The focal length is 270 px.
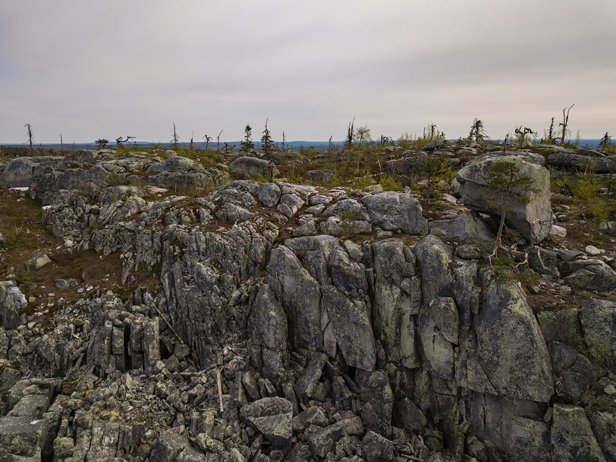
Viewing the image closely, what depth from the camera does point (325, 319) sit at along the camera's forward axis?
14.5 m

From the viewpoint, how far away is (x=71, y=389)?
43.0ft

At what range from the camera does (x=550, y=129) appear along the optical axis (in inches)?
1690

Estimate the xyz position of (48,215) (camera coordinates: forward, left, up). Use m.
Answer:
(23.84, 23.04, 1.35)

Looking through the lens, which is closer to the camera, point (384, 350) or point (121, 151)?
point (384, 350)

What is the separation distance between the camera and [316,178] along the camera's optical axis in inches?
1417

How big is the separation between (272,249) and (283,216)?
138 inches

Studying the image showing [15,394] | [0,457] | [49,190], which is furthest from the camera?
[49,190]

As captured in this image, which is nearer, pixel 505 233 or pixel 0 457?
pixel 0 457

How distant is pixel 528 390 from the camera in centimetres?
1093

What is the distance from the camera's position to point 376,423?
1271 cm

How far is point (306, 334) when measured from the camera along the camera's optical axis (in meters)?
14.7

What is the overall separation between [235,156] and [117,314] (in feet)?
112

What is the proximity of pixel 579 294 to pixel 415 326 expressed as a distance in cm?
737

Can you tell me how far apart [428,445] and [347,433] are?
3756 millimetres

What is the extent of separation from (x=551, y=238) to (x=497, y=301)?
7.66 meters

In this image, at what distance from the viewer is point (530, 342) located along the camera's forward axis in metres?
11.1

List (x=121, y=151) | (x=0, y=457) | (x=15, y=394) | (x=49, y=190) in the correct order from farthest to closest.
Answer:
(x=121, y=151), (x=49, y=190), (x=15, y=394), (x=0, y=457)

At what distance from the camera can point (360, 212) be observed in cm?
1851

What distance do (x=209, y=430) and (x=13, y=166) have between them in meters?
37.1

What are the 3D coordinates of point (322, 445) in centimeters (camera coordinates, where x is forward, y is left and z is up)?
(1151, -61, -925)

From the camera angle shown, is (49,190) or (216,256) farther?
(49,190)

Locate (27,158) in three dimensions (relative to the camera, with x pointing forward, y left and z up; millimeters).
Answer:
(31246, 32665, 8492)
